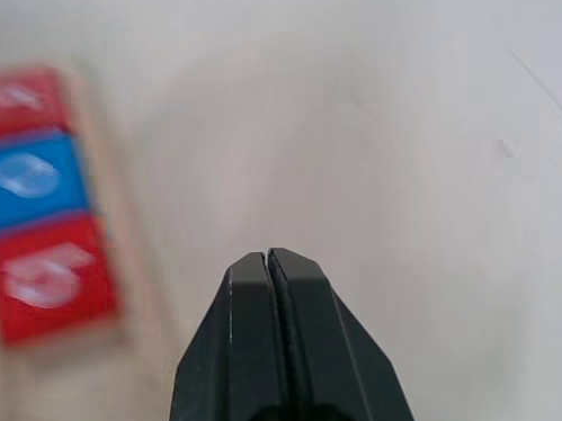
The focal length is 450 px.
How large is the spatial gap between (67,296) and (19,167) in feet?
0.161

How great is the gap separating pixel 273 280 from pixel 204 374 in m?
0.025

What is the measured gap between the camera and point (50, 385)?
11.5 centimetres

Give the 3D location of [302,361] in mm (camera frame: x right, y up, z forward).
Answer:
(3, -22, 63)

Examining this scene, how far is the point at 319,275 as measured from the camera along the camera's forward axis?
0.079 m

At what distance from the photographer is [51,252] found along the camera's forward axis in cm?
12.2

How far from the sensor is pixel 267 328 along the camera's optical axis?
6.7 centimetres

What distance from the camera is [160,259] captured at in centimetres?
13.8

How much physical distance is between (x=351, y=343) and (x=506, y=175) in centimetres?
14.6

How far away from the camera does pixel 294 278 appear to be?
0.076 meters

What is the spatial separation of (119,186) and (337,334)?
0.355 ft

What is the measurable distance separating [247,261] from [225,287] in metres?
0.014

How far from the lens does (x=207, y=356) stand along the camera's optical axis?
0.207ft

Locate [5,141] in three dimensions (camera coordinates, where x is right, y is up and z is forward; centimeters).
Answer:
(-9.3, 2.3, 14.2)

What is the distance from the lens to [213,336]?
0.066 meters

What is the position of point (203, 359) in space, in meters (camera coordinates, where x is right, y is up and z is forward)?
(-0.011, -0.022, 0.063)

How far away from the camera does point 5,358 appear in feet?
0.383

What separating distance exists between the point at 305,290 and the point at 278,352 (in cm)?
1.2
